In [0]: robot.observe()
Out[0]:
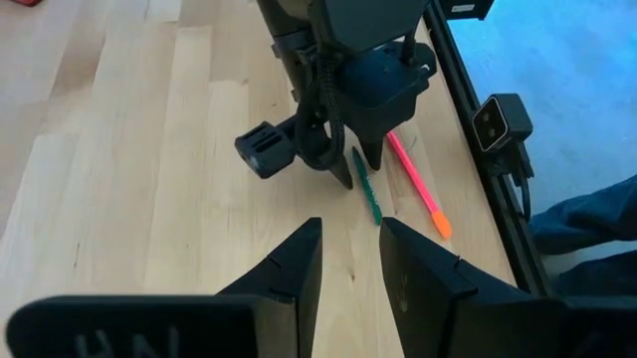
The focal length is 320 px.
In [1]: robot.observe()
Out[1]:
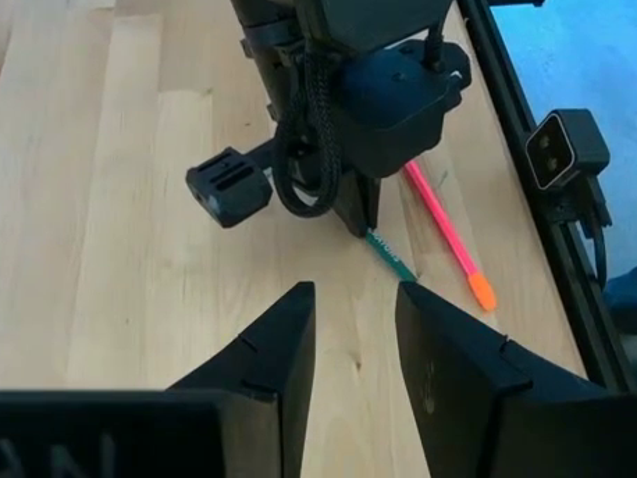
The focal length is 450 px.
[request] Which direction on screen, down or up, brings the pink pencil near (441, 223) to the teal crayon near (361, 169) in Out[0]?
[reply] up
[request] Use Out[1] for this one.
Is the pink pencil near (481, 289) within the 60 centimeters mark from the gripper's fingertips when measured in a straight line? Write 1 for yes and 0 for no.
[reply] 1
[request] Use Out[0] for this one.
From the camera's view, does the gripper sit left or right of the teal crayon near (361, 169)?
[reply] left
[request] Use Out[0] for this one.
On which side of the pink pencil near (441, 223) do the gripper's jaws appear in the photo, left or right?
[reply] left
